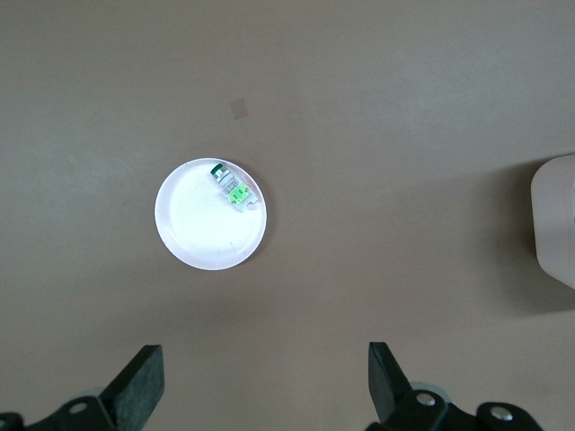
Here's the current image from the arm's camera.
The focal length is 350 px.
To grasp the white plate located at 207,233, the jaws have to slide left.
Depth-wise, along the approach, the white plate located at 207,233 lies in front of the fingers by 42.7 cm.
